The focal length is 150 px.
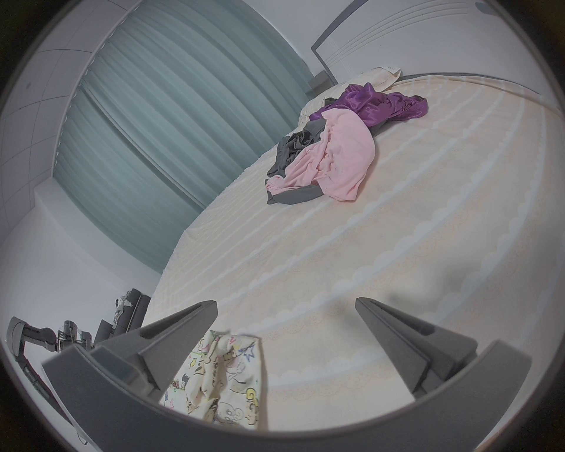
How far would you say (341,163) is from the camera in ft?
0.851

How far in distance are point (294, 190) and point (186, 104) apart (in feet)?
4.958

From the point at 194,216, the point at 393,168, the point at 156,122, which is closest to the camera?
the point at 393,168

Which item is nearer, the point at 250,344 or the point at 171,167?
the point at 250,344

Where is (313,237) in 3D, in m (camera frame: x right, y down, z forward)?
(0.050, 0.018, 0.242)

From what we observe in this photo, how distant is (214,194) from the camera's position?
60.64 inches

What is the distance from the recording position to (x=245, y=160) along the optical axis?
1410 mm

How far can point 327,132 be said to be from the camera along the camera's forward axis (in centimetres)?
28.9

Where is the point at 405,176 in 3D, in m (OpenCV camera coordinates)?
(0.191, -0.078, 0.188)

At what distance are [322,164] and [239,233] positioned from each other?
11.50 inches

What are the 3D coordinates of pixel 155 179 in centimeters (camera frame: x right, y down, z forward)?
(-135.7, -50.3, 130.3)

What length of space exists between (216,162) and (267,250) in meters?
1.409

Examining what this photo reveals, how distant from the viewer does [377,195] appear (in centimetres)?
20.5

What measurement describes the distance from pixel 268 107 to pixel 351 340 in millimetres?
1596

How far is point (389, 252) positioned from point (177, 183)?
1.815 metres

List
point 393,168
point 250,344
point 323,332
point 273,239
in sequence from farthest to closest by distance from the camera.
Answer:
point 273,239
point 393,168
point 250,344
point 323,332

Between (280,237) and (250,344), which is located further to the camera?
(280,237)

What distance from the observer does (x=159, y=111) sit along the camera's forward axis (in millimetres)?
965

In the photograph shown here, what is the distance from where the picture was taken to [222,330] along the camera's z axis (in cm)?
23.3

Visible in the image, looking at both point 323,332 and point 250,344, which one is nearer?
point 323,332

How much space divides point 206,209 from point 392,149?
130.3 cm

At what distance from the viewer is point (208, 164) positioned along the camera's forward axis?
4.464 ft

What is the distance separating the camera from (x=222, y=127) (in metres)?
1.196
